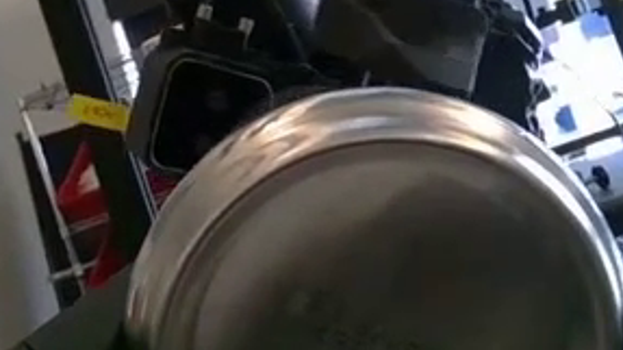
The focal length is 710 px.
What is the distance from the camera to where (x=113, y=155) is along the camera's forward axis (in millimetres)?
649

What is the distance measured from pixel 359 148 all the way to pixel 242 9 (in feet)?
0.854

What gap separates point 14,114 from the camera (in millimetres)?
3064

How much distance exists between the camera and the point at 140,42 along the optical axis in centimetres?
345.4

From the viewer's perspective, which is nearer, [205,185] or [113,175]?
[205,185]

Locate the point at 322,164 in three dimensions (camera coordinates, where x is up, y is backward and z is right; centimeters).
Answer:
(0.1, -7.4, 0.1)

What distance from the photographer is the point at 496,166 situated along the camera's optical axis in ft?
0.247

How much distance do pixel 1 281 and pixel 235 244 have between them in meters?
3.075

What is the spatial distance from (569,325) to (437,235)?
18 millimetres

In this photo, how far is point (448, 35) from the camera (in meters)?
0.243

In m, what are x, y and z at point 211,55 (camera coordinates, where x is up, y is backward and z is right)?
(0.045, -0.263, -0.037)

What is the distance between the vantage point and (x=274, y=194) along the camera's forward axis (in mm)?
74

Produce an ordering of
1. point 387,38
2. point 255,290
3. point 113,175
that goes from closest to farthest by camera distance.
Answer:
point 255,290
point 387,38
point 113,175

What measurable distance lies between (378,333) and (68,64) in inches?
24.62

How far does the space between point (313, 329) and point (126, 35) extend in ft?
11.717

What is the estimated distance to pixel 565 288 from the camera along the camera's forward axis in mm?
77

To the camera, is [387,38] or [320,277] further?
[387,38]

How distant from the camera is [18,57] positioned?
3053 millimetres

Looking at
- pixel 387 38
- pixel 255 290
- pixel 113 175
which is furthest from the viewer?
pixel 113 175

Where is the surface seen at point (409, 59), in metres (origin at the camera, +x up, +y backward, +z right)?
(0.035, -0.212, 0.029)

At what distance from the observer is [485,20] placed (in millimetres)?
250

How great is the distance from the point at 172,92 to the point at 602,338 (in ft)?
0.679

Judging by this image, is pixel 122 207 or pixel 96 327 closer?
pixel 96 327
